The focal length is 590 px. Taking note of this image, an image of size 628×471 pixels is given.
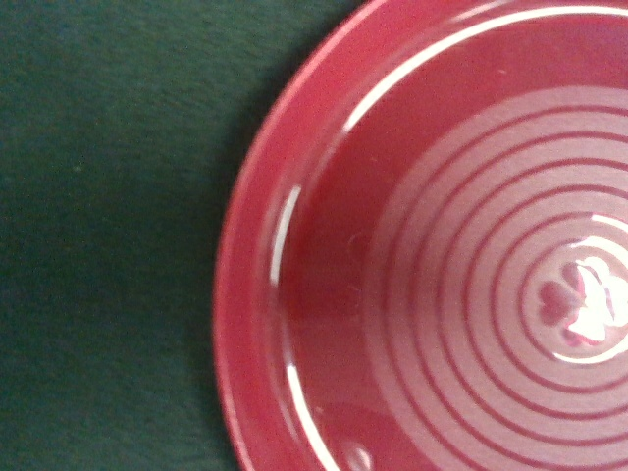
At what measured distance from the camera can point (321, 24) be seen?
0.163 m

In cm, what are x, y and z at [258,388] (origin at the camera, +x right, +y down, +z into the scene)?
(-1.5, 4.1, 16.1)

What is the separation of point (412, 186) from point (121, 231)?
81 mm

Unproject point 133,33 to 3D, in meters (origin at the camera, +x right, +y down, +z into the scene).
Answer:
(-0.050, -0.056, 0.165)

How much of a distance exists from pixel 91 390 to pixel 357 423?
0.073m

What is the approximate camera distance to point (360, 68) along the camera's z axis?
0.156 m

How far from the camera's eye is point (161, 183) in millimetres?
165

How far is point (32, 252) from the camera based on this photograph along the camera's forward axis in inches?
6.51

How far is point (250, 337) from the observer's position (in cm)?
16.1

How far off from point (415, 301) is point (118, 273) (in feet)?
0.268

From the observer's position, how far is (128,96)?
16.5cm

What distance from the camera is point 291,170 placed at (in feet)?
0.522

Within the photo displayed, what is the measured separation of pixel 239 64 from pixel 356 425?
0.339ft

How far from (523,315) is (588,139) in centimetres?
5.0

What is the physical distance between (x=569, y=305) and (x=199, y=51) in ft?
0.398

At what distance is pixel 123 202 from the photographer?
0.541ft

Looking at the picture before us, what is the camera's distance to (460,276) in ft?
0.531

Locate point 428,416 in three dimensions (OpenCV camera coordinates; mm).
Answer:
(30, 49, 162)
